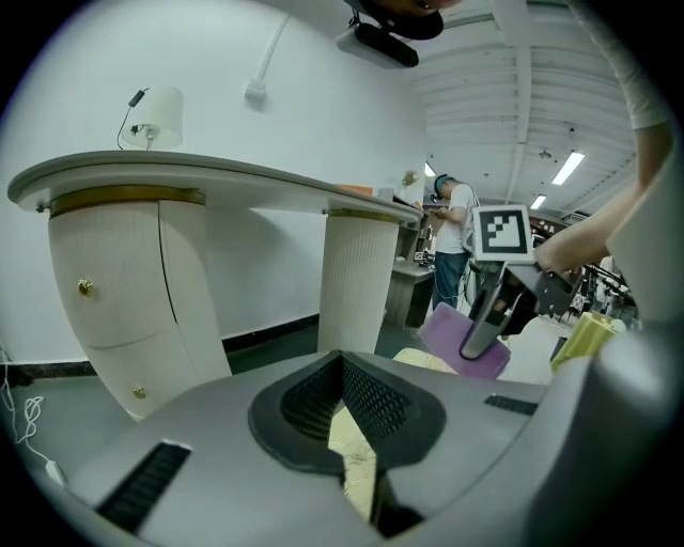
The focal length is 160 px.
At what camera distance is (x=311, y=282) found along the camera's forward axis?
993 millimetres

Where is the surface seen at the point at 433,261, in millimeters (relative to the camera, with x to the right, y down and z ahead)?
(835, -113, 1331)

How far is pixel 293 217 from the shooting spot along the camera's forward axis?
803 mm

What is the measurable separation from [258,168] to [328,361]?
0.264 m

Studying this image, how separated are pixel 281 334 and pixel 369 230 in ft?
2.669

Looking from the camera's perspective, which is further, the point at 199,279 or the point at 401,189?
the point at 401,189

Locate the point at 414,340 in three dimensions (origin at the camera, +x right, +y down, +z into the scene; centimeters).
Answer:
(52.1, 47.0, 103.5)

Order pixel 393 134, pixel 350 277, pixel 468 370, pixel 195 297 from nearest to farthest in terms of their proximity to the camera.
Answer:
1. pixel 468 370
2. pixel 195 297
3. pixel 350 277
4. pixel 393 134

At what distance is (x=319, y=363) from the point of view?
93 mm

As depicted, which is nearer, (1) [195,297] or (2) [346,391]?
(2) [346,391]

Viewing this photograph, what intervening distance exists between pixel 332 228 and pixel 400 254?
1336 mm

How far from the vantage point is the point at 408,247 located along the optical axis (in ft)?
5.401

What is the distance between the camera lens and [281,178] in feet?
0.779

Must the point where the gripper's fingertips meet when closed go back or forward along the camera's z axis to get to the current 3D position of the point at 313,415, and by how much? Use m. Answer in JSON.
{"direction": "back", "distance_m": 0.035}

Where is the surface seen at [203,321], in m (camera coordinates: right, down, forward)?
(-0.324, 0.112, 0.309)

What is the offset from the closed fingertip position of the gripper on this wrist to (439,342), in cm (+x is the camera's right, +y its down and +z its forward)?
(12.4, 3.7, 7.5)

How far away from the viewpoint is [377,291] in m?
0.587

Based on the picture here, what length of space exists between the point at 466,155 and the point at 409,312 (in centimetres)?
314.2

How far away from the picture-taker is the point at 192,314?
0.270 metres

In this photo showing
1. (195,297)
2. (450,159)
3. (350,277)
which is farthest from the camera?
(450,159)

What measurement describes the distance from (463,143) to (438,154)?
608 millimetres

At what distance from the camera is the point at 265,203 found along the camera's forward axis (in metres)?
0.467

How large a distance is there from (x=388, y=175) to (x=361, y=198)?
1.142m

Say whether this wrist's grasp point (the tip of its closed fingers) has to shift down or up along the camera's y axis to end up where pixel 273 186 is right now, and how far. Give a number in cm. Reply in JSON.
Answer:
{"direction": "up", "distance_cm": 19.9}

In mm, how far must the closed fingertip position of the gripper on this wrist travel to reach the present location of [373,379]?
37

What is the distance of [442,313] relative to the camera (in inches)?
7.57

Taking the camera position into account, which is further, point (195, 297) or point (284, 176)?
point (195, 297)
